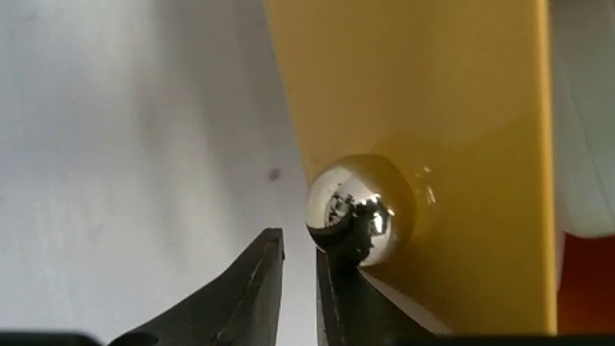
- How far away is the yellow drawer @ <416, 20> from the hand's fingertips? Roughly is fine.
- 7 cm
